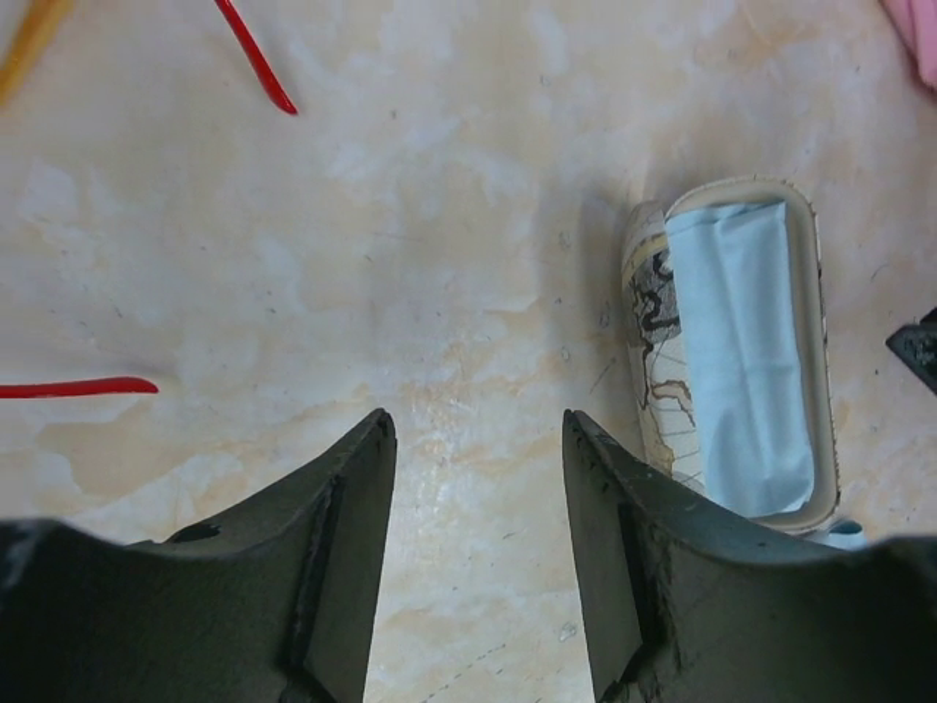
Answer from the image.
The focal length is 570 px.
Prompt: Project the fingertip-to-light blue cloth at x=729, y=259 vector onto the approach axis: how long is it? Use a full sentence.
Response: The fingertips would draw level with the light blue cloth at x=729, y=259 after a forward move of 10.6 centimeters.

Prompt: To grab the light blue cloth at x=729, y=259, do I steer left or right? Use a full sentence.
Response: For alignment with the light blue cloth at x=729, y=259, the direction of travel is right.

